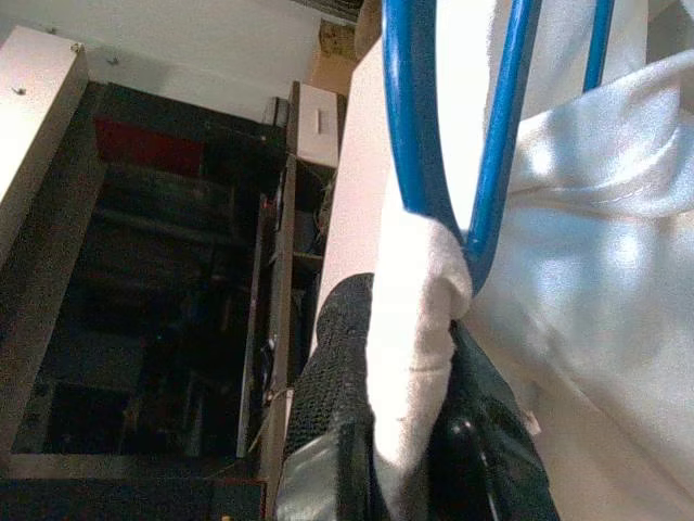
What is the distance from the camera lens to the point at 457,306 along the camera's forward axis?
62 mm

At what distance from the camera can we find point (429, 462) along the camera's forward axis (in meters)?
0.060

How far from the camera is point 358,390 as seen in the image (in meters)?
0.061

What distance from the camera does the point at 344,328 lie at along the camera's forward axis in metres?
0.071

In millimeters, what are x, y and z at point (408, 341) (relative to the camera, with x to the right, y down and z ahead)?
(7, 11, 57)

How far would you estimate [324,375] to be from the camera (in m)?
0.066

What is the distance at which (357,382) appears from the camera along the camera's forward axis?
0.062m

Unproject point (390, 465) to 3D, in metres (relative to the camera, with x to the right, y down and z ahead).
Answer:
(0.005, 0.027, 0.057)

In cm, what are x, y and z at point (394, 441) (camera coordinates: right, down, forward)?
(0.6, 2.4, 5.7)

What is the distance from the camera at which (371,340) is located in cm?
6.1

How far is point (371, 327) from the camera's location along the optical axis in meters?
0.061

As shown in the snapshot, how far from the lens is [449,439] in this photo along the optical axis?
0.191 feet
